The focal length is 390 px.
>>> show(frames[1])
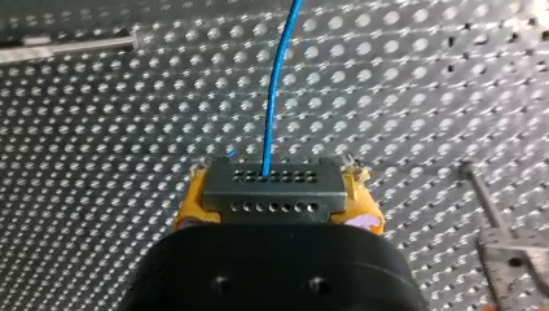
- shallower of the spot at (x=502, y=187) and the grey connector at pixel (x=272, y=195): the grey connector at pixel (x=272, y=195)
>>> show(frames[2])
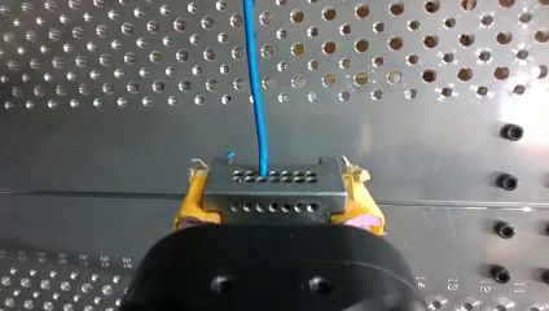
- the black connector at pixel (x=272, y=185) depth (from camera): 11.8 centimetres
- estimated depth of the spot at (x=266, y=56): 28.0 centimetres
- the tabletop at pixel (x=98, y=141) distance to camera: 29.7 centimetres
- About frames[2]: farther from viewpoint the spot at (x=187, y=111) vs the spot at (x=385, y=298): the spot at (x=187, y=111)
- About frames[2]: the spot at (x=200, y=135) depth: 27.8 centimetres
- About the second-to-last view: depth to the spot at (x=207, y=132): 35.5 centimetres
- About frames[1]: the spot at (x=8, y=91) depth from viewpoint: 39.9 centimetres
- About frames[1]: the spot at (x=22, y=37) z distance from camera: 37.1 centimetres
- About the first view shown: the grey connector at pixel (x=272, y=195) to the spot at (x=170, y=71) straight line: 26.4 centimetres
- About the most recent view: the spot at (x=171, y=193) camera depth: 29.1 centimetres
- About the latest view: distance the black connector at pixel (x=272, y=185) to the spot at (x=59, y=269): 28.6 centimetres
